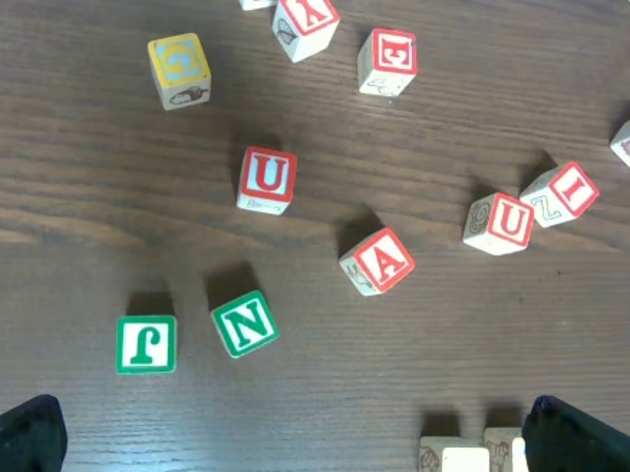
grip width for the red-bordered cube @ x=388, y=58: 39 millimetres
the red-lettered cube @ x=378, y=263 measured width: 36 millimetres
the green-faced cube @ x=145, y=330 measured width: 30 millimetres
gripper opening for the yellow-faced cube @ x=180, y=69: 31 millimetres
